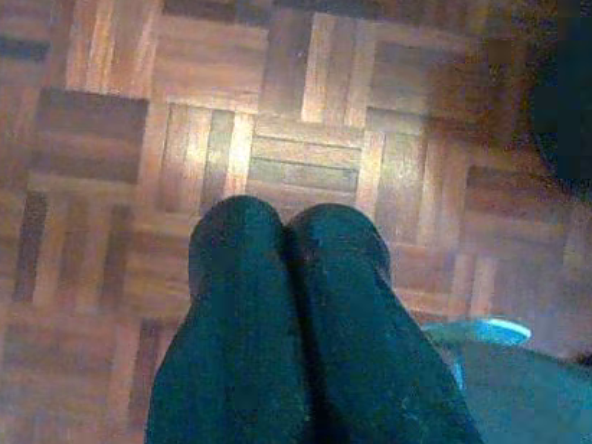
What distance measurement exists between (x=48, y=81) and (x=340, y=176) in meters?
0.342

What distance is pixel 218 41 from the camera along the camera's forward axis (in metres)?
0.631

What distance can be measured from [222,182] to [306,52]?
171 mm

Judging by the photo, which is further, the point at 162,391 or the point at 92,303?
the point at 92,303

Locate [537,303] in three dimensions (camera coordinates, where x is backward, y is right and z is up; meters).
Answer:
(-0.671, 0.265, -0.090)

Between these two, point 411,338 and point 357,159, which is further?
point 357,159

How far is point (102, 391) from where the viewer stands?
0.622 meters

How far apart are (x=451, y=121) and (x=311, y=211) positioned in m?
0.602

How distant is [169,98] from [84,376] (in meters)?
0.319

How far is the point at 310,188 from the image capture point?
0.646 metres

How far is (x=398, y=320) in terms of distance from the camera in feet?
0.226

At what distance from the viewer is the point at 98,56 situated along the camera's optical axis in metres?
0.623

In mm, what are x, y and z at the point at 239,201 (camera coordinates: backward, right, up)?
(-97, -10, 3)

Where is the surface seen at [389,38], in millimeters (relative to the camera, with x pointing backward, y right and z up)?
(-652, 103, 204)

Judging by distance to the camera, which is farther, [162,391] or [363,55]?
[363,55]

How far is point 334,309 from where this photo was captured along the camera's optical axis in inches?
2.70

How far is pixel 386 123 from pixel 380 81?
0.154 feet

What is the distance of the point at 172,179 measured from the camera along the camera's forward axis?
0.630 meters

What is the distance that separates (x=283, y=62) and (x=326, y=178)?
137 mm

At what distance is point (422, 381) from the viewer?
62 millimetres

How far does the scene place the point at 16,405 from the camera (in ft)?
2.012
